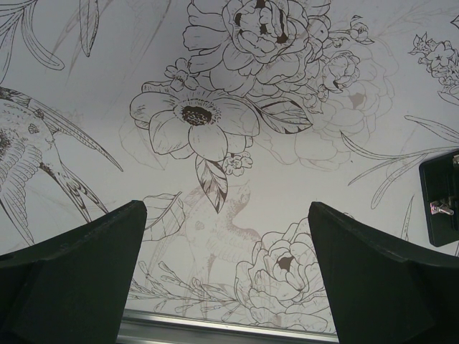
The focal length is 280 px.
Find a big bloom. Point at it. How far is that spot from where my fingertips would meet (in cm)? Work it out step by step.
Where the fingertips would meet: at (218, 206), depth: about 15.0 cm
Big bloom: at (211, 125), depth: about 22.2 cm
Forward = object depth - fingertip depth = 22.2 - 15.0 = 7.2 cm
Right of the fingertips: about -0.8 cm
Down from the fingertips: about -5.6 cm
Straight-line distance = sqrt(forward^2 + right^2 + down^2) = sqrt(7.2^2 + (-0.8)^2 + (-5.6)^2) = 9.2 cm
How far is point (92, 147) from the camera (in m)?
0.22
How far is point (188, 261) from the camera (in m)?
0.25
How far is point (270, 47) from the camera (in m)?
0.21
